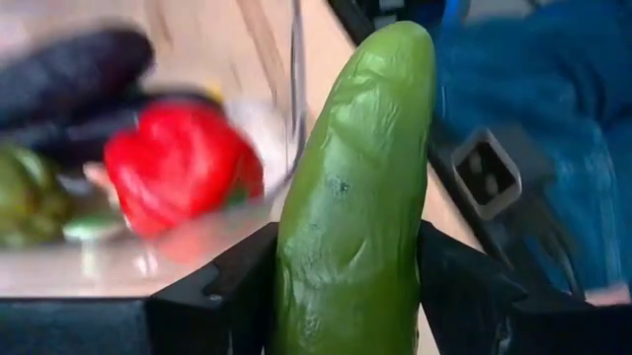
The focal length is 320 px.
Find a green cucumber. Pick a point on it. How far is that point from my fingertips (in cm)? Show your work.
Where the fingertips would meet: at (348, 236), depth ≈ 11.0 cm
Green cucumber: at (357, 187), depth ≈ 8.2 cm
Ahead = object depth - fingertip depth = 8.2 - 11.0 = -2.8 cm
Right of the fingertips ≈ 0.0 cm
Down from the fingertips ≈ -1.7 cm
Distance = √(ahead² + right² + down²) = √((-2.8)² + 0.0² + (-1.7)²) = 3.3 cm
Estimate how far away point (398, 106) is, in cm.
8.8
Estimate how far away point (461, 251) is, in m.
0.080
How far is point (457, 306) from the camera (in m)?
0.075
